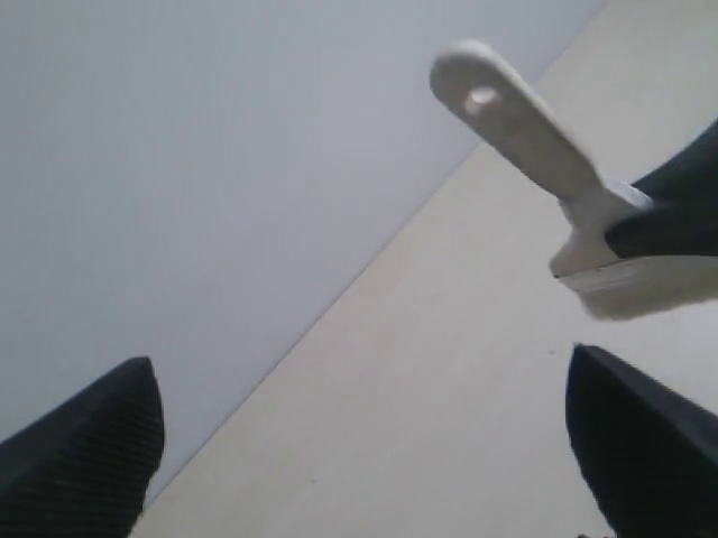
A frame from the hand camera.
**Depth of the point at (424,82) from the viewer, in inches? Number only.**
23.7

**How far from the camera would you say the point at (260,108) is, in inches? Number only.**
17.6

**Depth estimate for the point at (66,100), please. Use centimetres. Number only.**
33.5

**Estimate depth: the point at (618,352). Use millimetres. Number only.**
501

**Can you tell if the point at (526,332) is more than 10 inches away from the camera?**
yes

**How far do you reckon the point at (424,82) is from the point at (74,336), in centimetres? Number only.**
42.0

